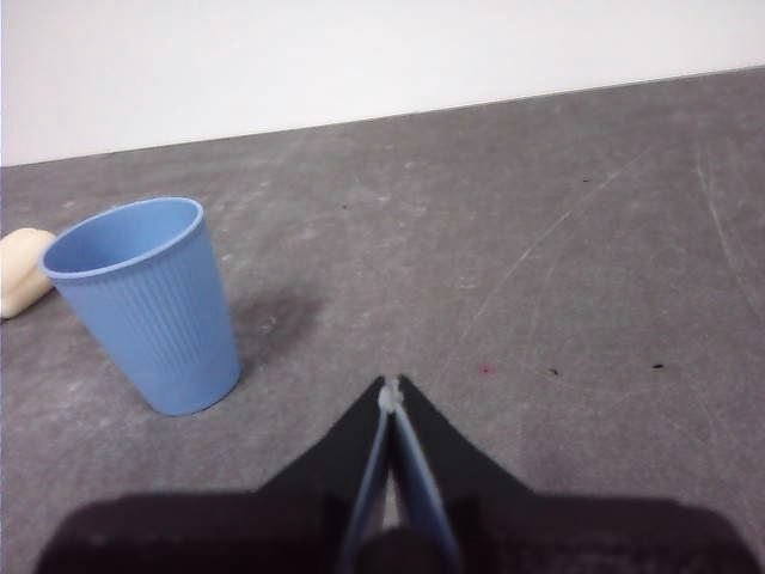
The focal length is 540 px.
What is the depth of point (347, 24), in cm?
68.0
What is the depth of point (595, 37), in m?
0.647
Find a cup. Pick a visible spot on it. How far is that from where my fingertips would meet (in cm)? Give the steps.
Where the fingertips would meet: pixel (391, 389), depth ≈ 13.4 cm
Cup: pixel (146, 306), depth ≈ 27.1 cm
Forward = object depth - fingertip depth = 27.1 - 13.4 = 13.7 cm
Right of the fingertips ≈ -12.3 cm
Down from the fingertips ≈ -1.5 cm
Total distance = √(forward² + right² + down²) = √(13.7² + (-12.3)² + (-1.5)²) = 18.5 cm
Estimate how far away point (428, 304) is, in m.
0.362
